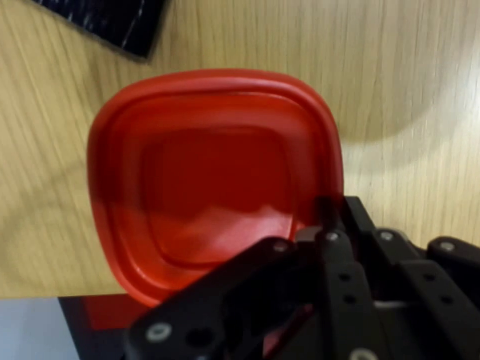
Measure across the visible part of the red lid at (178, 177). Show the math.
True size ≈ 12.0 cm
Edges: (94, 218), (327, 106)
Size in pixels = √((327 − 94)² + (218 − 106)²) = 259 px
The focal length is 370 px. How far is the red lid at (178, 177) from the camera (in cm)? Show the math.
Distance from the camera = focal length × true size ÷ size in pixels = 370 × 12.0 ÷ 259 = 17.1 cm
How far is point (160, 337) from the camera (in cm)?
8.3
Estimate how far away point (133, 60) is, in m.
0.240
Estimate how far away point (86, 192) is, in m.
0.278
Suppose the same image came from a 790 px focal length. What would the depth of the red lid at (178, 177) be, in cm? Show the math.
Distance from the camera = focal length × true size ÷ size in pixels = 790 × 12.0 ÷ 259 = 36.6 cm
